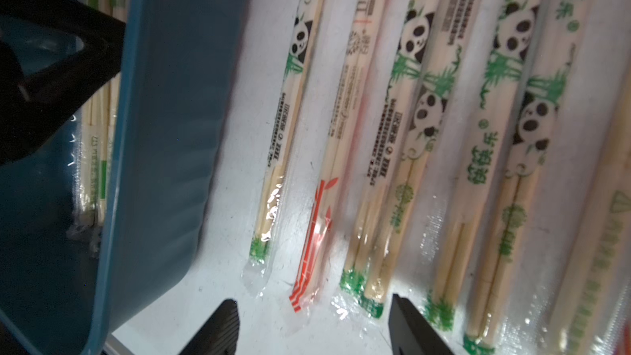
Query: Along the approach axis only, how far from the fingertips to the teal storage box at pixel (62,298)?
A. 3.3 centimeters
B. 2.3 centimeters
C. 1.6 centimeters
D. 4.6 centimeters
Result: D
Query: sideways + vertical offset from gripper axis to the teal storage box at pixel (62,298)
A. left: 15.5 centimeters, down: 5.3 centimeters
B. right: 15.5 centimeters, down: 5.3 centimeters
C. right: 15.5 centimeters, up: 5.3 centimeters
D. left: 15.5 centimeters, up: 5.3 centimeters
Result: A
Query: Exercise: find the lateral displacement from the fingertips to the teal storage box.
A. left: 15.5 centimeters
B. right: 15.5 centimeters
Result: A
